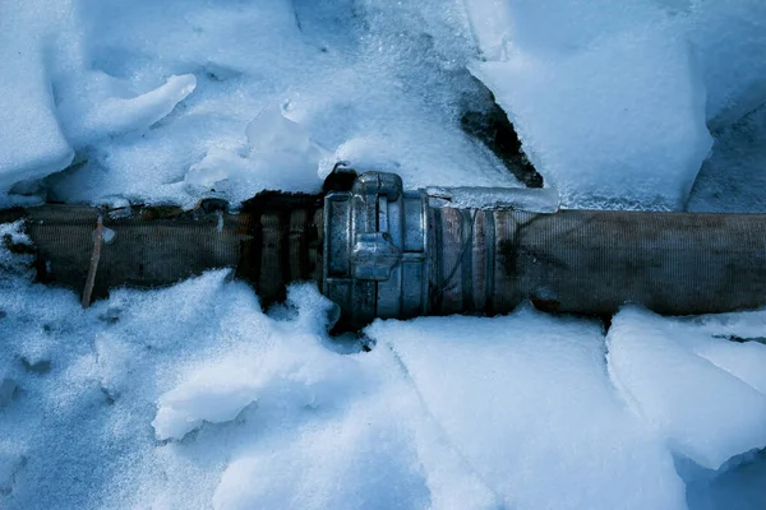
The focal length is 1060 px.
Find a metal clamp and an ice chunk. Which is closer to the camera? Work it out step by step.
Metal clamp: at (375, 249), depth ≈ 91.7 cm
Ice chunk: at (609, 120), depth ≈ 108.7 cm
Compare the depths: 91.7 < 108.7
Closer: metal clamp
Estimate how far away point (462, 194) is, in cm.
103.8
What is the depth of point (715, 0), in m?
1.135
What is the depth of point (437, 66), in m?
1.227
